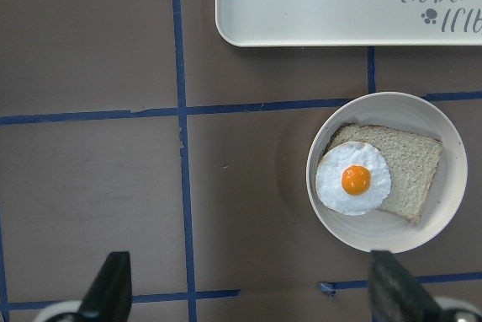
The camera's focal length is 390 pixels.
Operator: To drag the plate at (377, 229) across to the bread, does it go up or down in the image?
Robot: up
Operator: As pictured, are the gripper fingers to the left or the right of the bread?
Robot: left
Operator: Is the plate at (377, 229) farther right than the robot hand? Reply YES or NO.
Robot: YES
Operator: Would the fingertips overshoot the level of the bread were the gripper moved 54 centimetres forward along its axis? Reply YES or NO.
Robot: YES
